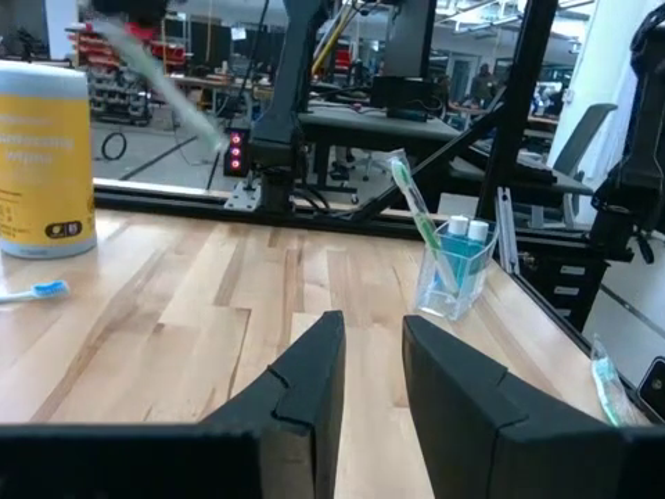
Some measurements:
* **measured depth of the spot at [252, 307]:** 0.405 m
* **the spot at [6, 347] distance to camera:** 0.337 m
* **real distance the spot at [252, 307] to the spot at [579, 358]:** 0.312 m
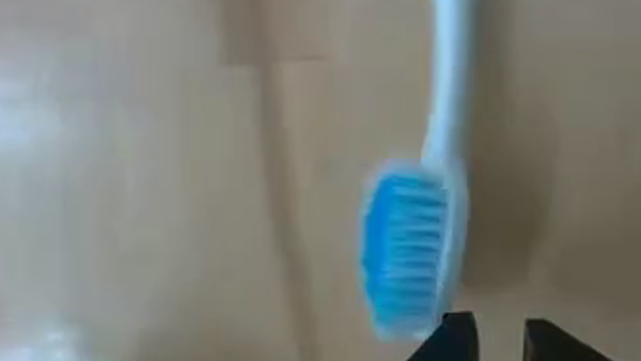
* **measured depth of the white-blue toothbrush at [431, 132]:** 0.110 m
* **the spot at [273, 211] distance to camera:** 0.128 m
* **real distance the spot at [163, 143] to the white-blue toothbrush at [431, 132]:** 0.056 m
